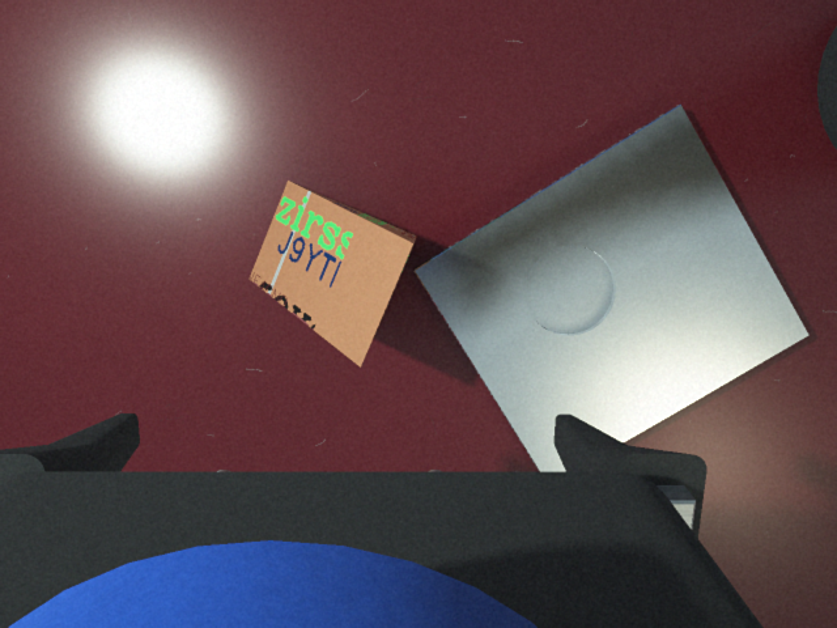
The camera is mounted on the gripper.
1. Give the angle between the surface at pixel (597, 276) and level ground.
0 degrees.
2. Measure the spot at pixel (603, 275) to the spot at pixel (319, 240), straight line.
4.9 inches.
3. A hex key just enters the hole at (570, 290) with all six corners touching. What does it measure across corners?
1.5 inches.
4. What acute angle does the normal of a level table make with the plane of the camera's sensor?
82 degrees.
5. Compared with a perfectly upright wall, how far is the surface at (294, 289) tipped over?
41 degrees.
